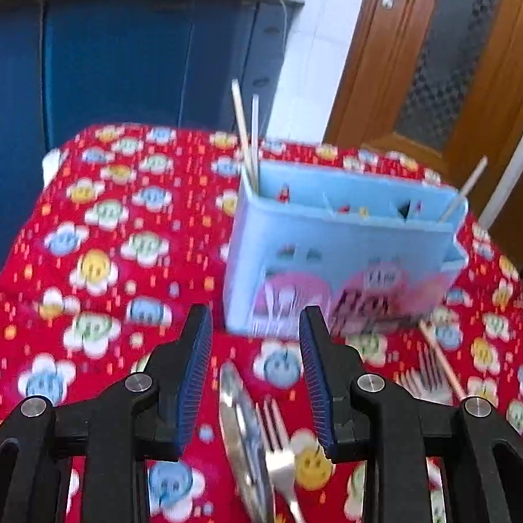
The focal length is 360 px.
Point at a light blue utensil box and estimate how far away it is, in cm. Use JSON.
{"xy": [377, 271], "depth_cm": 23.1}
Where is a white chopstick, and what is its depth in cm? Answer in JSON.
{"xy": [454, 206], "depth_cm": 27.6}
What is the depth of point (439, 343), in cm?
27.1
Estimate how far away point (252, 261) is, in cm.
22.2
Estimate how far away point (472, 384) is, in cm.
23.9
